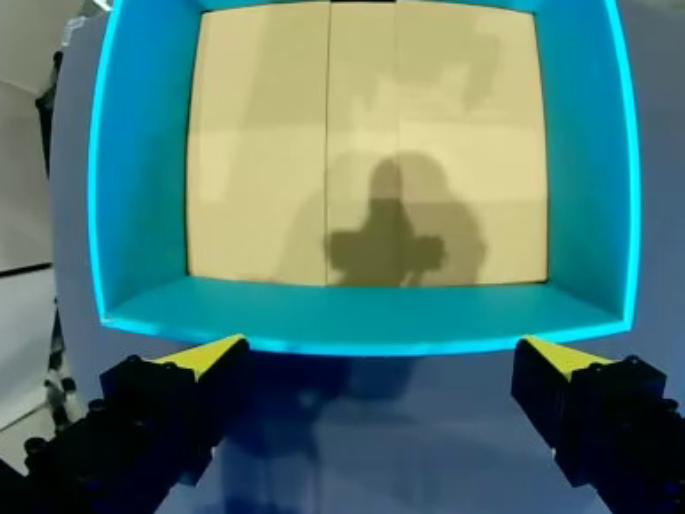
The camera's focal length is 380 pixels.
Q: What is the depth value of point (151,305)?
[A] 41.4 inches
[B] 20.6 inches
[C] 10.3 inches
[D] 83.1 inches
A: C
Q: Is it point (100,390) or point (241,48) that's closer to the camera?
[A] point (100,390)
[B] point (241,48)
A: B
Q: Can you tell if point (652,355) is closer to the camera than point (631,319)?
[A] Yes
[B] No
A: B
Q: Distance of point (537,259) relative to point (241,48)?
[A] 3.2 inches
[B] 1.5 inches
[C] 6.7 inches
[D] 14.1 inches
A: D
